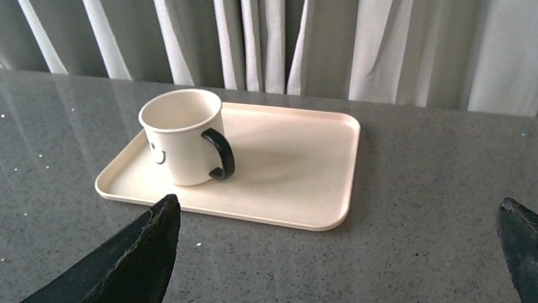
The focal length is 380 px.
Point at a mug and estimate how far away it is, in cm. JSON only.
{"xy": [202, 146], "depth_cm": 43.0}
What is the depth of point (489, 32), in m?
0.522
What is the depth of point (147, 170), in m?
0.488
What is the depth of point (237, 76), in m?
0.656
